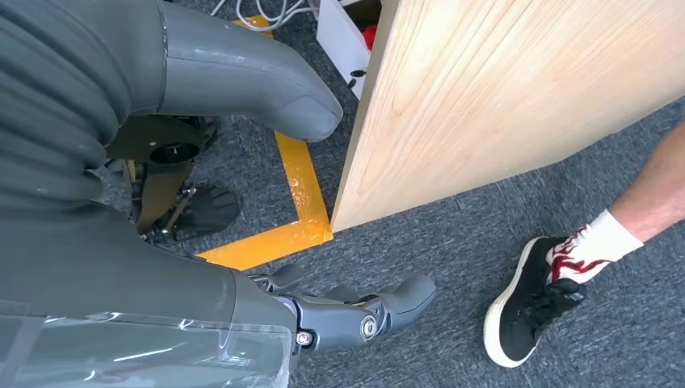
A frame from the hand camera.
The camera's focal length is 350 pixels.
If you measured straight from the point at (x=436, y=209) to the point at (x=391, y=257) with a ruler, what would you get? (in metres)

0.168 m

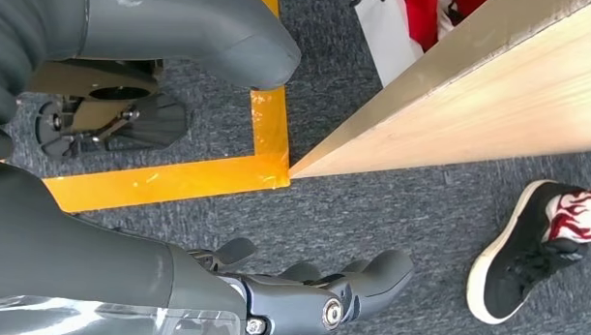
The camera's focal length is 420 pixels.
If you measured straight from the point at (x=512, y=33) to the point at (x=583, y=326) with a ruler, what would you get? (in metres)

1.024 m

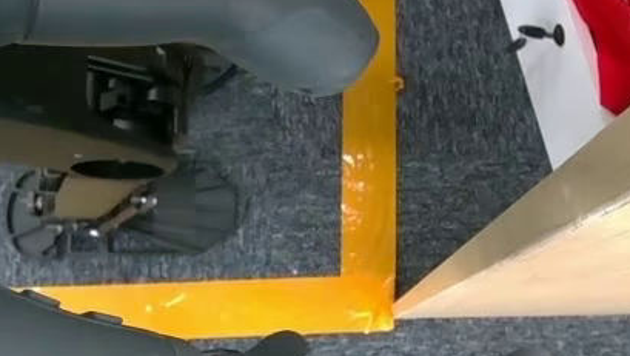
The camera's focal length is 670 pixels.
If you measured straight from the point at (x=113, y=281) to the point at (x=270, y=218) with a ruler, what would you get? (in metres)

0.206 m

